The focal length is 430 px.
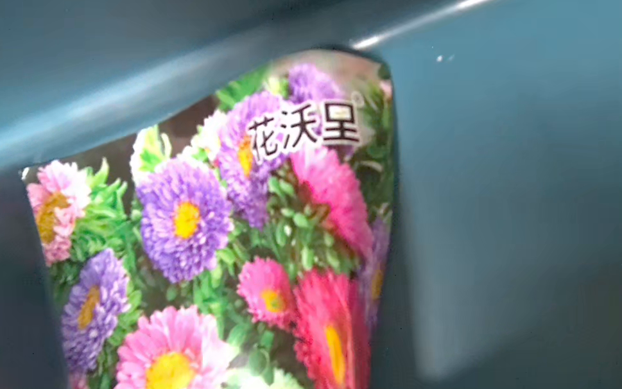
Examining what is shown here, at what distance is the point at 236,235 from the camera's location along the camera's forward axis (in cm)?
12.5

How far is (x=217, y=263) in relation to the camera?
4.95 inches

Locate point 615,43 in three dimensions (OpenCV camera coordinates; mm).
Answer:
(71, -32, 97)

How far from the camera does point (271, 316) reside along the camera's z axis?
0.12m

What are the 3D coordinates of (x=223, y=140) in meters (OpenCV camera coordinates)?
(-0.024, -0.014, 0.130)

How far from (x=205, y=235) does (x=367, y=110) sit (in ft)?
0.19

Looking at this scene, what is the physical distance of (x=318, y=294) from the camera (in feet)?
0.36

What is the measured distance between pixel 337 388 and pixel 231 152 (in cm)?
6.7

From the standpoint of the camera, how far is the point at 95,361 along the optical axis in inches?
5.46

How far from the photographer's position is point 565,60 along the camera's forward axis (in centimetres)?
10.3

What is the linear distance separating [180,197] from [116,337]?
0.150 ft

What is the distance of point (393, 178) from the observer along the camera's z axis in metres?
0.12

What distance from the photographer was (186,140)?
0.440 ft

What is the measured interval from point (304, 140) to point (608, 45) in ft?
0.25

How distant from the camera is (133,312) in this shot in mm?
134

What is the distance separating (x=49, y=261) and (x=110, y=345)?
0.106 ft

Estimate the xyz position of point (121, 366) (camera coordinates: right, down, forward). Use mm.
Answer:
(-57, 50, 135)

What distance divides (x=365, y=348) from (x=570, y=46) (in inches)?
3.35
